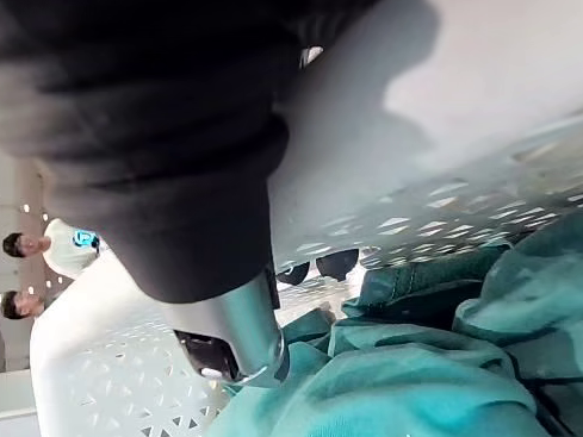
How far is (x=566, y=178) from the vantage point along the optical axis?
0.08m

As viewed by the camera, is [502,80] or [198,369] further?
[198,369]

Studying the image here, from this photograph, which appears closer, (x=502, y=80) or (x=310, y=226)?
(x=502, y=80)

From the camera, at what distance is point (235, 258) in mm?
63

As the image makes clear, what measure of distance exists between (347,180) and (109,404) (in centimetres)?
19.7

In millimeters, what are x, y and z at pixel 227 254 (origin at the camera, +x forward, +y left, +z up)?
(62, 11, -6)

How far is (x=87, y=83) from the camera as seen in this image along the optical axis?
0.04 metres

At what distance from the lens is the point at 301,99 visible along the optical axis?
6.0 cm

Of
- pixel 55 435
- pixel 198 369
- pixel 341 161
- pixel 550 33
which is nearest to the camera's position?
pixel 550 33

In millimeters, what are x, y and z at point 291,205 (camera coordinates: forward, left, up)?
(74, 0, 3)

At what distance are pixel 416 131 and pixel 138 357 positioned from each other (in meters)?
0.21

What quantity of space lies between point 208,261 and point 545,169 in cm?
6.7

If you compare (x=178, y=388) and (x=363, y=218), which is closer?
(x=363, y=218)

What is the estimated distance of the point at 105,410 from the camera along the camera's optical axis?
0.19m

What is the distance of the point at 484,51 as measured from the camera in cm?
4.6

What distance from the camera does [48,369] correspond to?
0.585ft

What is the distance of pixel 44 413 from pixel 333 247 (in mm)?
182

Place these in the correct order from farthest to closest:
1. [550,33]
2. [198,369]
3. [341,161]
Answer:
[198,369]
[341,161]
[550,33]

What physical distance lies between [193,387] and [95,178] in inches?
7.78

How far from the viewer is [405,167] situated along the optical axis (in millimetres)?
61

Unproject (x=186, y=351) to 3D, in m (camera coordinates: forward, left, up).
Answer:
(0.083, 0.025, -0.032)

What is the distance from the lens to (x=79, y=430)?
0.18 m

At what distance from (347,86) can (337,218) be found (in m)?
0.03
